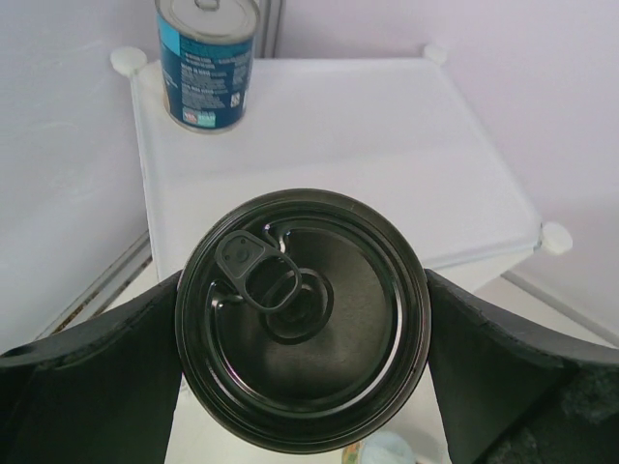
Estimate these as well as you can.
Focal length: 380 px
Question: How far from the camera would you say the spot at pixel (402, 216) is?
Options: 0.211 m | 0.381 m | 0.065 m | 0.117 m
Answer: 0.381 m

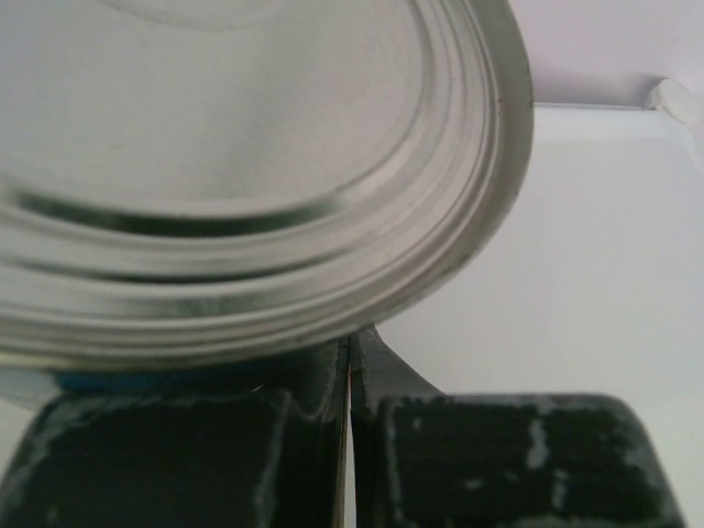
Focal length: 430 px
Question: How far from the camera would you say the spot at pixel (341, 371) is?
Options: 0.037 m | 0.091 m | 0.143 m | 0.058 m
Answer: 0.091 m

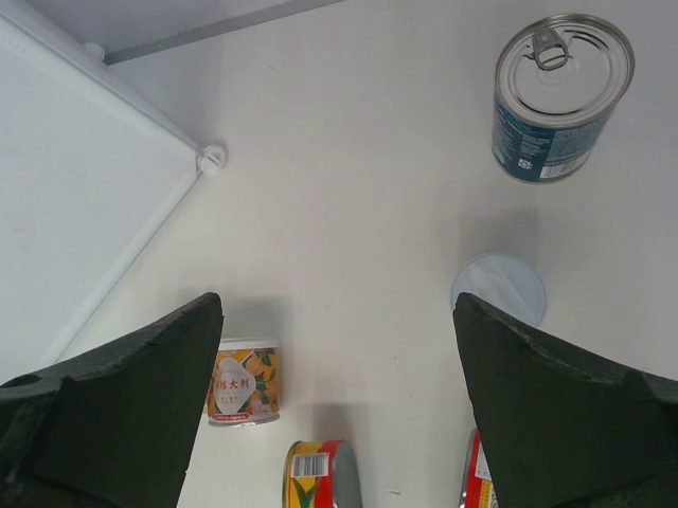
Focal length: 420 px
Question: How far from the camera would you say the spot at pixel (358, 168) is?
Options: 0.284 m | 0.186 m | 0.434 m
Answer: 0.434 m

